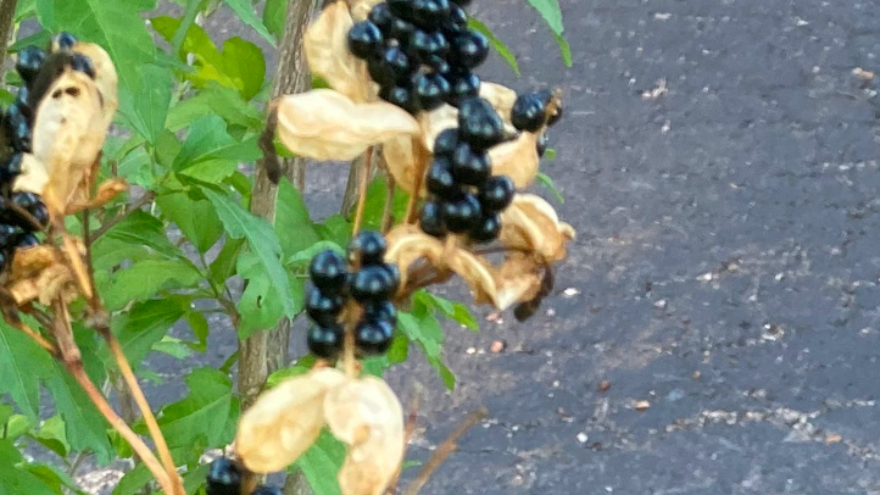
I'm curious how wide the papery tan seed husk @ (x=337, y=124) is. 0.011 metres.
Tell me how long the papery tan seed husk @ (x=337, y=124) is, end to end. 0.023 metres.
If I'm looking through this camera, how far away is the papery tan seed husk @ (x=337, y=124)? 0.383 metres.
In three-dimensional space, how far apart are the papery tan seed husk @ (x=337, y=124) and the black berry cluster @ (x=422, y=43)? 0.027 metres.
What distance is the black berry cluster @ (x=422, y=43) from the camera at? 0.399 metres.
